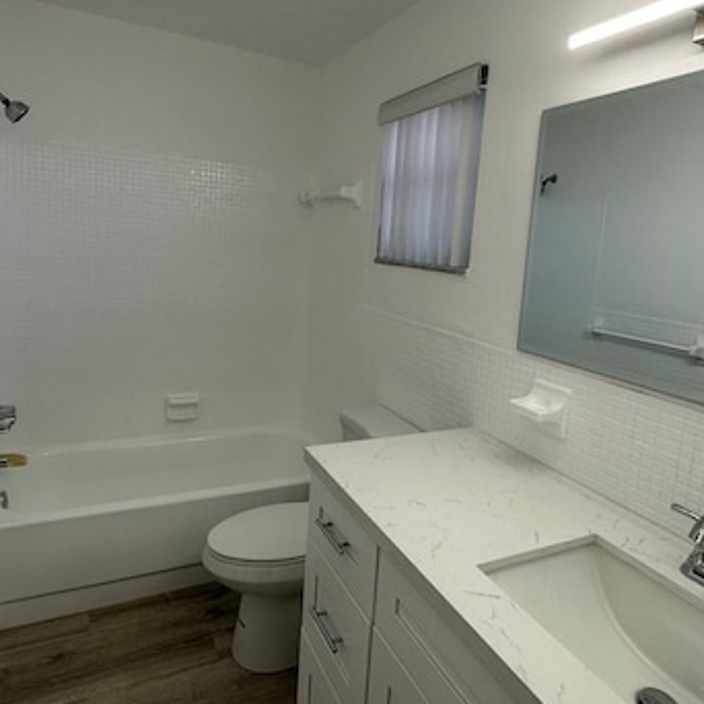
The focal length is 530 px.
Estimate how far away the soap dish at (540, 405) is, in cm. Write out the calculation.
Edges: (510, 399), (568, 419)
True size ≈ 15.9 cm
Size in the image = √((568 − 510)² + (419 − 399)²) = 61 px
Depth = focal length × true size / size in the image = 530 × 15.9 / 61 = 138.1 cm
